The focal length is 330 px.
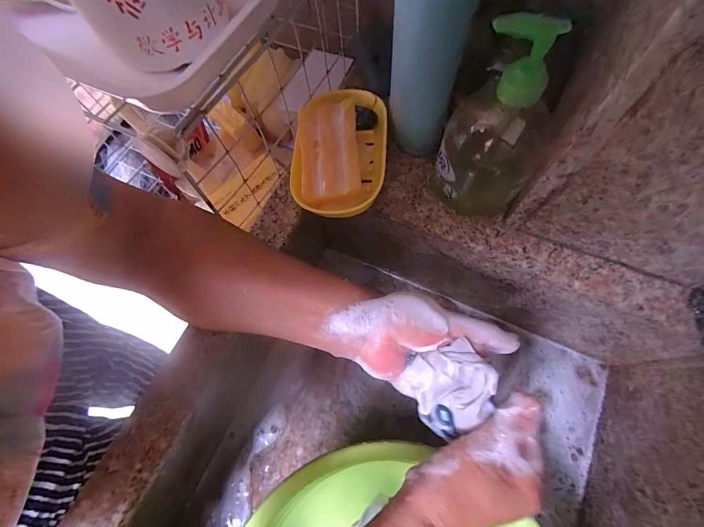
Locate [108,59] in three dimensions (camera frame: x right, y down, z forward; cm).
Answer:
(-18.5, -15.5, 24.7)

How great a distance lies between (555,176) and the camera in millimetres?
251

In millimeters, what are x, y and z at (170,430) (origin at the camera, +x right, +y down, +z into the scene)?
(-154, 142, 276)

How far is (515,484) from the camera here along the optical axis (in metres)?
0.225

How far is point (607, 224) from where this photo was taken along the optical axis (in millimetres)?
273

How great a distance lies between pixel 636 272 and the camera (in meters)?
0.307

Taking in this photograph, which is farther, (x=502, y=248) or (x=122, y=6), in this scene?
(x=502, y=248)

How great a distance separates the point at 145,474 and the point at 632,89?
42.9cm

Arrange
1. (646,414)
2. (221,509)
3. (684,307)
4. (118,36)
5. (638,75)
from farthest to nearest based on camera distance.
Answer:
(221,509) → (646,414) → (684,307) → (118,36) → (638,75)

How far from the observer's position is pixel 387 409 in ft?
1.536

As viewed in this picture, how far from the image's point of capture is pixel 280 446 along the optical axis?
0.461 meters

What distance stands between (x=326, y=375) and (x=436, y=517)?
0.954 feet

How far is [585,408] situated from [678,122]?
1.362 feet

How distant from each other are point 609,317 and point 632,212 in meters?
0.160

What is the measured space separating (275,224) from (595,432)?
49.6 centimetres

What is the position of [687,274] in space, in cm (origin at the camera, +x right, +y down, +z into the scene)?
(29.7, 1.0, 28.8)

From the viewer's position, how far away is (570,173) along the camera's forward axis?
0.798 ft

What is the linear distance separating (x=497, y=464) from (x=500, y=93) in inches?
10.56

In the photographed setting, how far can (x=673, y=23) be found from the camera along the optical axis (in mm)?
150

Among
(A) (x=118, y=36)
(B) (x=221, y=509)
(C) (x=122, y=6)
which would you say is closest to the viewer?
(C) (x=122, y=6)

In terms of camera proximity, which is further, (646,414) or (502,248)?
(646,414)

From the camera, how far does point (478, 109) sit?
10.75 inches

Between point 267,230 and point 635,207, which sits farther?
point 267,230
